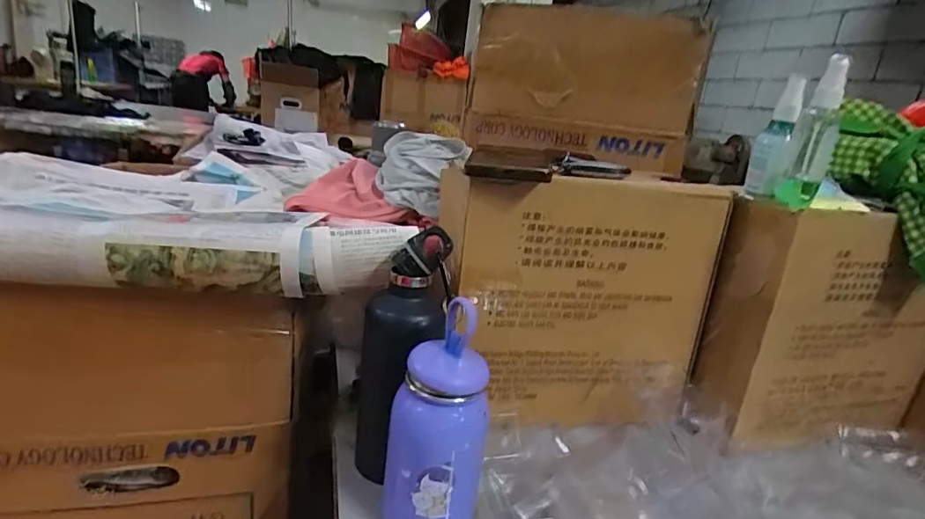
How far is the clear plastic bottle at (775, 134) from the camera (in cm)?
54.7
